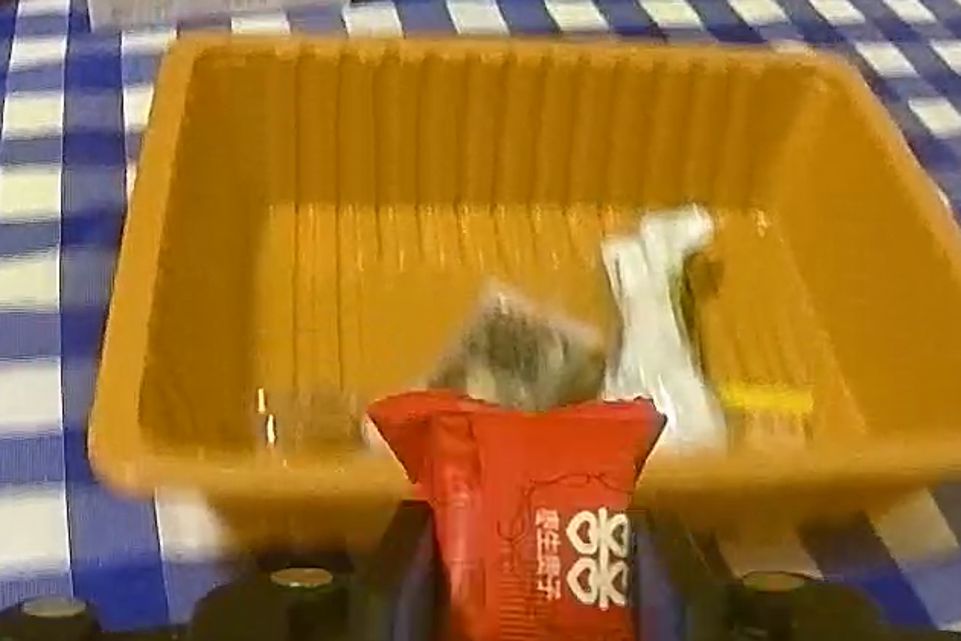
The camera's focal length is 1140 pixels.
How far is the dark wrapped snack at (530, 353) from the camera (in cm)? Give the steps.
Physical span: about 4.8 cm
Endpoints: (457, 336), (604, 372)
Span in pixels = sqrt((604 - 457)^2 + (372 - 336)^2) = 151 px
Depth = focal length * physical span / span in pixels = 1140 * 4.8 / 151 = 36.2 cm
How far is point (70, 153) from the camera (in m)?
0.44
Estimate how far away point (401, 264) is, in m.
0.42
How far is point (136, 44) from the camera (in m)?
0.51
